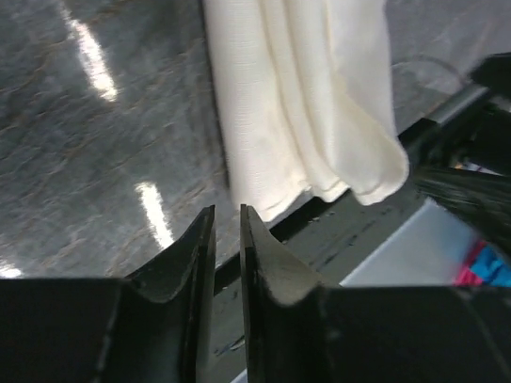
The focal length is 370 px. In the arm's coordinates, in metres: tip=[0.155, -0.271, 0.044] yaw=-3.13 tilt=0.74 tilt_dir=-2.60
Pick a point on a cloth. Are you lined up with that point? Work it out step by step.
Cloth: at (295, 15)
Going straight down, the gripper lands at: (178, 176)
Error right in the picture ≈ 0.039 m
Error up in the picture ≈ 0.072 m
Picture right, in the arm's axes = (cos(yaw), sin(yaw)) = (cos(-3.13), sin(-3.13)) = (-1.000, -0.012)
Picture up, in the arm's axes = (-sin(yaw), cos(yaw)) = (0.012, -1.000)
Move = error right × picture right + error up × picture up = 0.039 × (-1.000, -0.012) + 0.072 × (0.012, -1.000) = (-0.038, -0.072) m
Target = tip + move = (0.155, -0.271) + (-0.038, -0.072) = (0.117, -0.343) m
Distance to move = √((-0.038)² + (-0.072)²) = 0.081 m
Lined up (within 0.02 m)? 0.081 ≥ 0.02, so no
